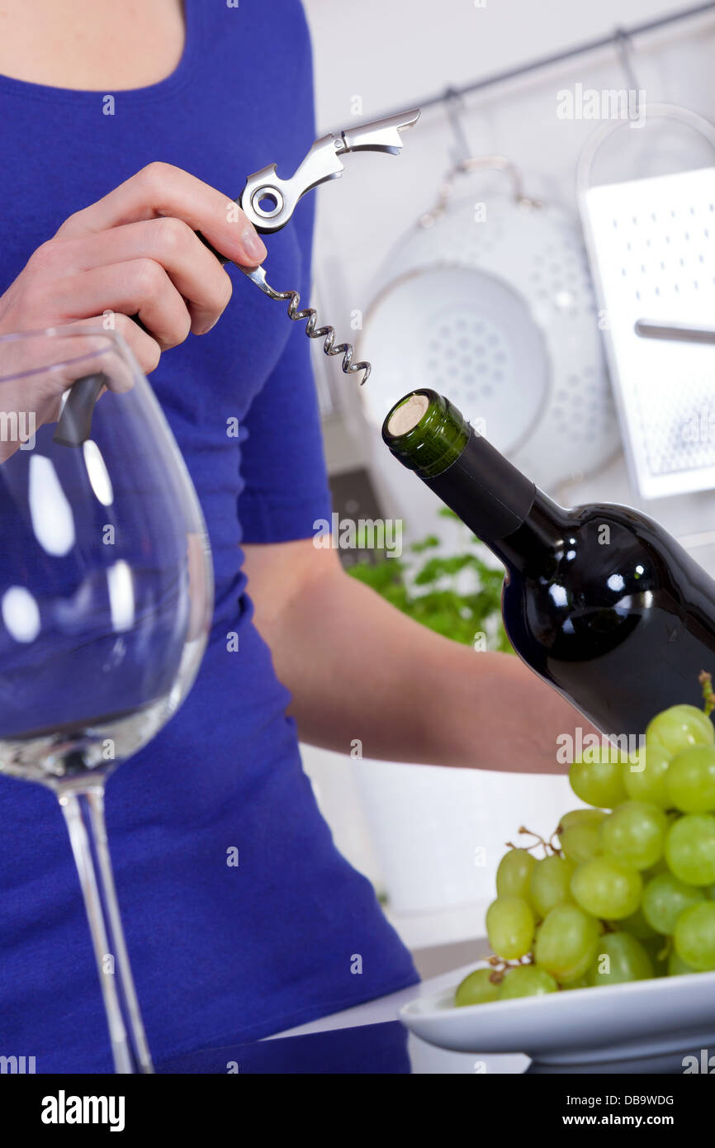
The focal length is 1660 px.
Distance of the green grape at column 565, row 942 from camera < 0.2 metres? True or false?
false

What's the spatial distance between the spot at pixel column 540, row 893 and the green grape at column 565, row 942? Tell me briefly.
Just about 0.023 metres.

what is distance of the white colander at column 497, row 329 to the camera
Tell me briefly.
1.288 metres, roughly.

